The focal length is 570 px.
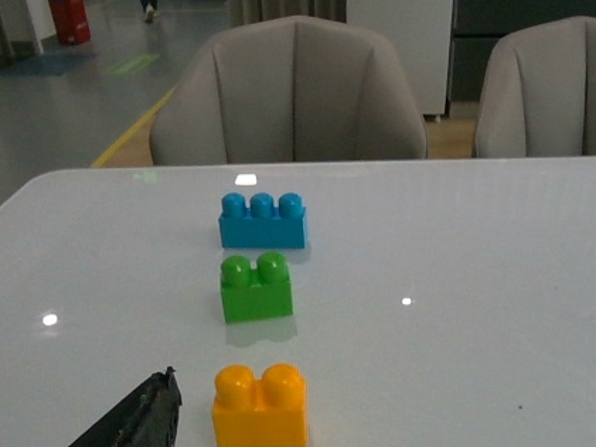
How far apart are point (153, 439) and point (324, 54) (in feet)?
3.254

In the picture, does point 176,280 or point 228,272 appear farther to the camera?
point 176,280

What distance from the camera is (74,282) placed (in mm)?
617

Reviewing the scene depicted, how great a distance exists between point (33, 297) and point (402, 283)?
0.381m

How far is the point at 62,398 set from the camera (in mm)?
464

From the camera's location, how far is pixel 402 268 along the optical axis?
1.969 feet

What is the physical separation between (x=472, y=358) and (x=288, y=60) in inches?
28.76

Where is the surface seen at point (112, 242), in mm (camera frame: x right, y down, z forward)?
(-220, 23, 691)

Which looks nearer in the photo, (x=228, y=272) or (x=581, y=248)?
(x=228, y=272)

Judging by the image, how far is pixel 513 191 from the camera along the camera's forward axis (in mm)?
760

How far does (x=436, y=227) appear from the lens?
67.9 cm

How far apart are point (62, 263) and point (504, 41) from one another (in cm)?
82.7

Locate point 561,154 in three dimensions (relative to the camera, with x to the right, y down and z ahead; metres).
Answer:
(0.485, -0.126, 1.008)

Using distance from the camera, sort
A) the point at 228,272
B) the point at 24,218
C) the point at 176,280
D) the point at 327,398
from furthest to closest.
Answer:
the point at 24,218
the point at 176,280
the point at 228,272
the point at 327,398

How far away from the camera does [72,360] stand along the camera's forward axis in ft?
1.655

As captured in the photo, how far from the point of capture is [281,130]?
1.064m

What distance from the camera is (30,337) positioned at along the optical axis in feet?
1.768

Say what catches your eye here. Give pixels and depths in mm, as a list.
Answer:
- yellow block (259, 408): 377 mm
